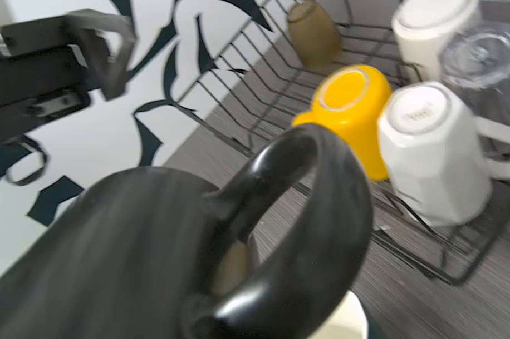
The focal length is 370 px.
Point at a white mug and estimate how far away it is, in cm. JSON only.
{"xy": [439, 167], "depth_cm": 28.2}
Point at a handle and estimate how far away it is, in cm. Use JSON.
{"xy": [502, 169], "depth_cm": 32.0}
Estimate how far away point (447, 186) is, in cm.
29.5
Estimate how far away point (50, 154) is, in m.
0.644
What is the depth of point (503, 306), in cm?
31.2
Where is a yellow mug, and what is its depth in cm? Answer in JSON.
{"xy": [349, 98], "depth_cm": 35.0}
